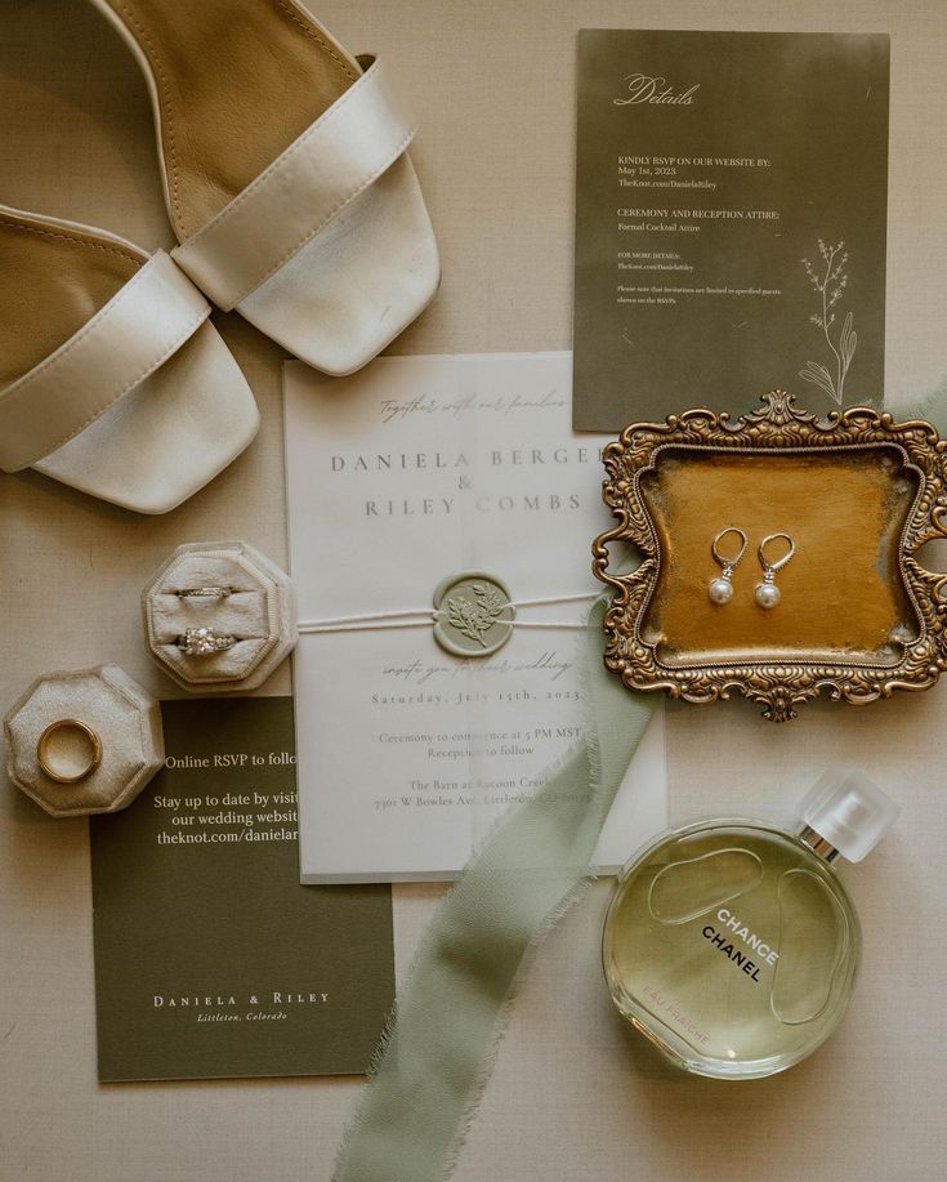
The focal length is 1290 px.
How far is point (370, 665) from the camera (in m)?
0.443
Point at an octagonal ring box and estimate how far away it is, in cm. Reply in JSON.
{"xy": [222, 615], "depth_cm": 42.0}
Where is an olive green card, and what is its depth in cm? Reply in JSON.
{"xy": [728, 223], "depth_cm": 43.8}
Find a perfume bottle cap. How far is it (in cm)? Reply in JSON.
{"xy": [848, 811], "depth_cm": 42.5}
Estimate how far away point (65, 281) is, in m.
0.423
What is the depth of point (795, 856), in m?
0.427
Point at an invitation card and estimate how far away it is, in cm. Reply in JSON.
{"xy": [385, 578], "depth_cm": 44.3}
